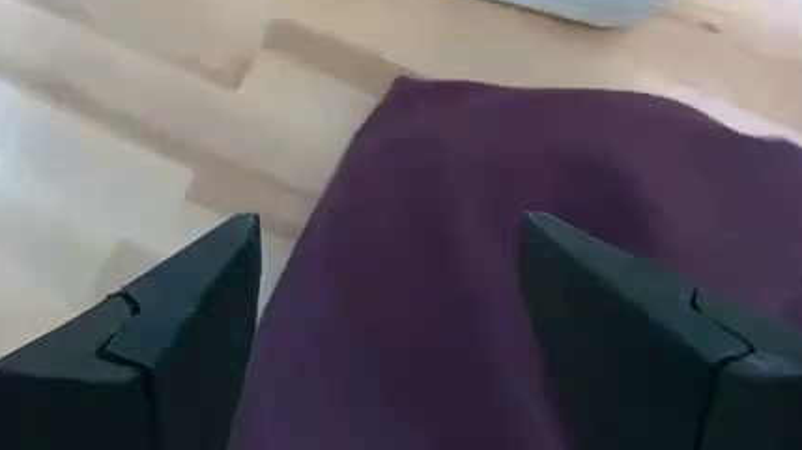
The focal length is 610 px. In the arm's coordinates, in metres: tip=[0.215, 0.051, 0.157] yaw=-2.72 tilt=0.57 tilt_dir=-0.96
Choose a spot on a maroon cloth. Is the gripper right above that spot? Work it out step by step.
Maroon cloth: at (421, 258)
Where the gripper would land: (415, 261)
Gap right in the image: about 0.003 m
Gap up in the image: about 0.001 m
Image right, in the arm's axes = (cos(yaw), sin(yaw)) = (cos(-2.72), sin(-2.72)) = (-0.912, -0.409)
Image up, in the arm's axes = (-sin(yaw), cos(yaw)) = (0.409, -0.912)
Move = gap right * image right + gap up * image up = 0.003 * (-0.912, -0.409) + 0.001 * (0.409, -0.912) = (-0.002, -0.002) m
New position = tip + move = (0.215, 0.051) + (-0.002, -0.002) = (0.213, 0.049) m
Distance to move = sqrt((-0.002)^2 + (-0.002)^2) = 0.003 m
Lined up (within 0.02 m)? 0.003 < 0.02, so yes
